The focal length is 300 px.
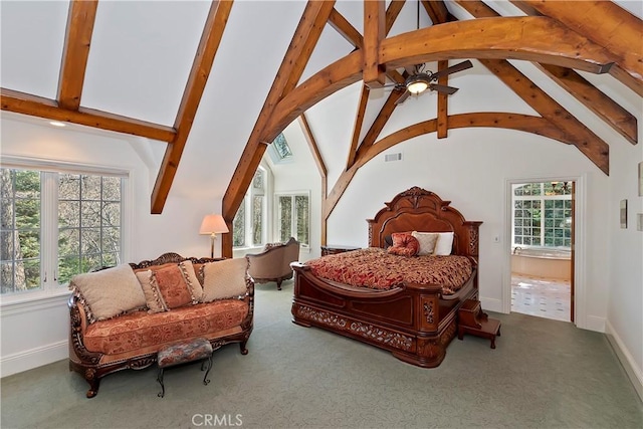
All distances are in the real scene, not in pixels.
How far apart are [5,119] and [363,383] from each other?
4215 mm

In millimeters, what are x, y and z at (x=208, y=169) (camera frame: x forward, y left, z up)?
(4273, 1627, 651)

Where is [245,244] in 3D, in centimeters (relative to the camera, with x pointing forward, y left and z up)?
(774, 198, -79)

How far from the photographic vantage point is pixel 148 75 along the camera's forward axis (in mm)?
3082

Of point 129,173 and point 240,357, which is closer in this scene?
point 240,357

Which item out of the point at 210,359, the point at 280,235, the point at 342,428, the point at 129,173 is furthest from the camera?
the point at 280,235

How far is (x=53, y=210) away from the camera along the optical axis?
10.7ft

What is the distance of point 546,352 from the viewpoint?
3.28 meters

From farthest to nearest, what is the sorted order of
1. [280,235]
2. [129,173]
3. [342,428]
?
[280,235]
[129,173]
[342,428]

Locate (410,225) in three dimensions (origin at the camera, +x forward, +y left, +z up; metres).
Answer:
(5.61, -1.68, -0.21)

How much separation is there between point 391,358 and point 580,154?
388cm

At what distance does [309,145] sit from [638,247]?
5.40m

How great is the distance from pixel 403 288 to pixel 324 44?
11.0ft

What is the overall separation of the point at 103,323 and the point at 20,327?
1065 mm

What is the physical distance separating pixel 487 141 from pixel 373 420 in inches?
180

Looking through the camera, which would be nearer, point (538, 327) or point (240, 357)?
point (240, 357)

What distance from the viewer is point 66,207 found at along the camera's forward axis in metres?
3.38

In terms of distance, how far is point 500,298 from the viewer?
475 centimetres

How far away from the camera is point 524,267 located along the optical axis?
23.8 feet

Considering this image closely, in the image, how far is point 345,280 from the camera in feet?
12.2

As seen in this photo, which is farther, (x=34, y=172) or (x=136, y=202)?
(x=136, y=202)

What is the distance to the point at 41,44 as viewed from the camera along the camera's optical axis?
97.9 inches

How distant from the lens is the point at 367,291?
11.3 feet
